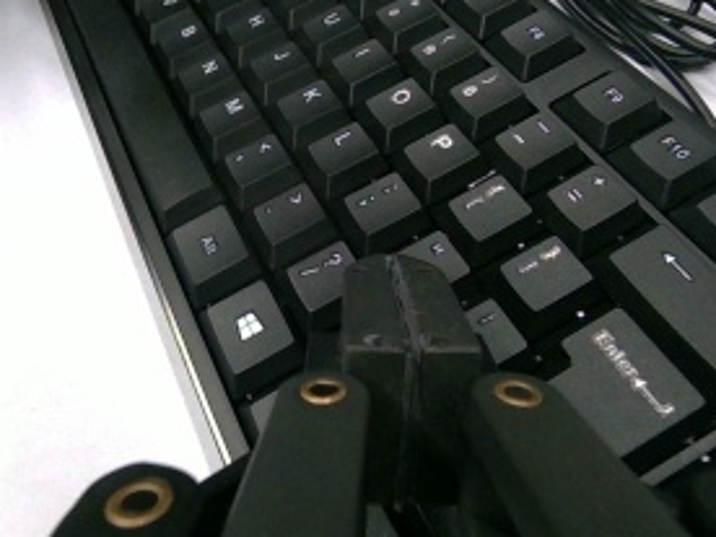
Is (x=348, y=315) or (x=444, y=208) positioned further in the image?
(x=444, y=208)

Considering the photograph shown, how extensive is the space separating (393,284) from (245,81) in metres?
0.100

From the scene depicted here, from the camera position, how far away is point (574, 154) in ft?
0.425

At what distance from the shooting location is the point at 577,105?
135 mm

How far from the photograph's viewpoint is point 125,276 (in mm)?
151

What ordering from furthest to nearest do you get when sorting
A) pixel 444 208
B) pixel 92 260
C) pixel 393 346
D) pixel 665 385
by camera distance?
pixel 92 260, pixel 444 208, pixel 665 385, pixel 393 346

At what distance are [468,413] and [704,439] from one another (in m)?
0.057

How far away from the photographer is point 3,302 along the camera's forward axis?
0.151m

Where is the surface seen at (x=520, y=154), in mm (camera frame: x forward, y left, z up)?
(129, -37, 26)

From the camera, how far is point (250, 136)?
5.71 inches

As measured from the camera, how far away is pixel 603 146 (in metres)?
0.131

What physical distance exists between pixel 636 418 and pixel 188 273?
95mm

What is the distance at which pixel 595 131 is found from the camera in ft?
0.433

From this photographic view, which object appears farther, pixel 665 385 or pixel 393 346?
pixel 665 385

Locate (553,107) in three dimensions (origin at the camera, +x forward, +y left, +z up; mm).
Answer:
(140, -48, 40)

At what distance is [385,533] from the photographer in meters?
0.080

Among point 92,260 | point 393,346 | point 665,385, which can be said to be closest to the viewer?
point 393,346

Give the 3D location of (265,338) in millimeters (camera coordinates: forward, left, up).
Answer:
(117, 19, -15)

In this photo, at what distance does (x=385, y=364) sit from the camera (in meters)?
0.072

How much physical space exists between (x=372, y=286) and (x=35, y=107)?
163 mm

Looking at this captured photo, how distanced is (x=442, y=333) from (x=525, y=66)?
9.8 cm

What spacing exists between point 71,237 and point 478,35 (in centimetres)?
12.8

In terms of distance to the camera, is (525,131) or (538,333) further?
(525,131)
